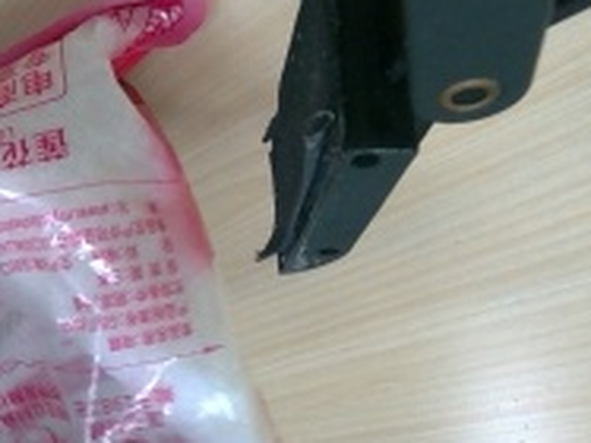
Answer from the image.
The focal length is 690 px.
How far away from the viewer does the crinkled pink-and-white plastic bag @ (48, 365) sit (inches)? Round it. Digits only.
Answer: 6
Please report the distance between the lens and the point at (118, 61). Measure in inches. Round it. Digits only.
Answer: 7
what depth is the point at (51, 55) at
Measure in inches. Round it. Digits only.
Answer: 6
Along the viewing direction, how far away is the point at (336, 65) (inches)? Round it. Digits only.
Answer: 3
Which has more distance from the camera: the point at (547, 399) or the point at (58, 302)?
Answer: point at (547, 399)
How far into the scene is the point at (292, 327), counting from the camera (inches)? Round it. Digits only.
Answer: 13
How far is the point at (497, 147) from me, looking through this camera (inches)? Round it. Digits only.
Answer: 9
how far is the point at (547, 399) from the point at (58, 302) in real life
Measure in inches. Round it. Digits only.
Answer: 11
